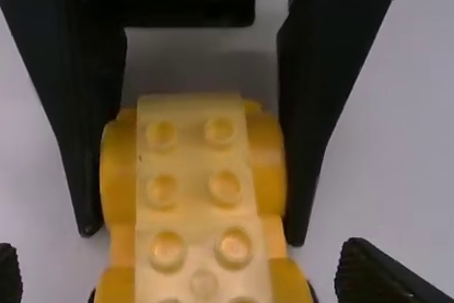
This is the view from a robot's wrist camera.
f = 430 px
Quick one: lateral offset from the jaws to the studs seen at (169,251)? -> My estimate is 3 millimetres to the left.
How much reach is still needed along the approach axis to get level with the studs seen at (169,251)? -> Roughly 10 millimetres.
